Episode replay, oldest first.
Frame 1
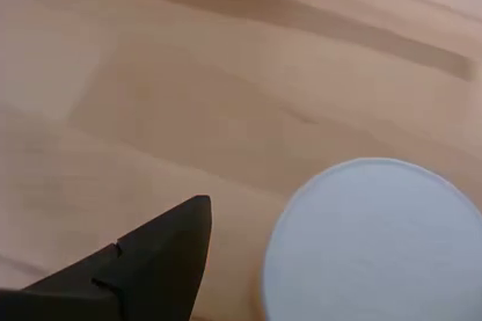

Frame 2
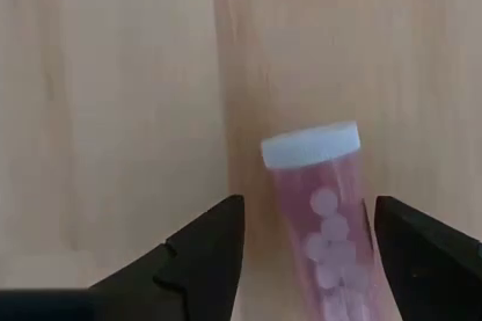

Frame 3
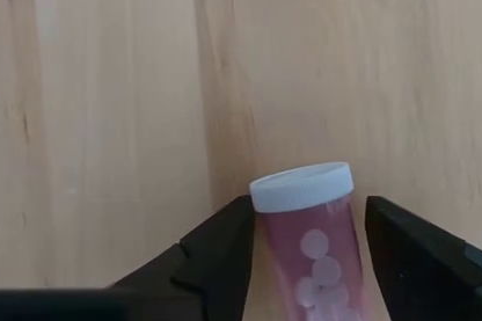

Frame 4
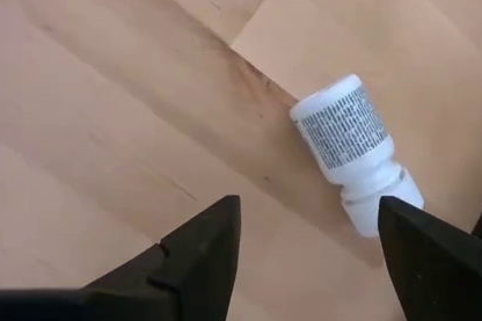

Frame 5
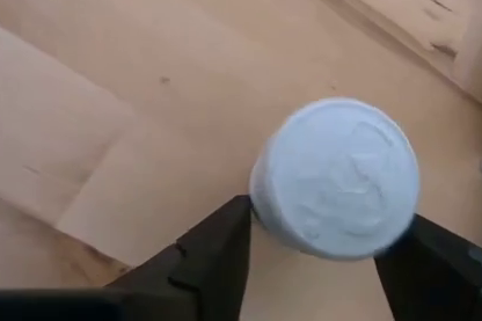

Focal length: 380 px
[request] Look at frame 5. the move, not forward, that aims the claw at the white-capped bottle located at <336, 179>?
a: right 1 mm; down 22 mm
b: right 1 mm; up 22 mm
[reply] b
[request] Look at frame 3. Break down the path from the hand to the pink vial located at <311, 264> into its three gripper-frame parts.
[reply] left 3 mm; down 8 mm; back 15 mm
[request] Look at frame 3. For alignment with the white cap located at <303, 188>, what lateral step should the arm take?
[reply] left 5 mm
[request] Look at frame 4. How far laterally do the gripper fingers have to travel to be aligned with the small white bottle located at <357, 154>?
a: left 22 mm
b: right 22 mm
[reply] b
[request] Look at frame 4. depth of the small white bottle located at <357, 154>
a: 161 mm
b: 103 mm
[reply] a
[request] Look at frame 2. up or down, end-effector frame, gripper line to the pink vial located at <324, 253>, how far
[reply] down 13 mm
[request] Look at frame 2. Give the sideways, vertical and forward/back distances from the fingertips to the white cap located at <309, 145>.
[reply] left 3 mm; up 18 mm; forward 3 mm
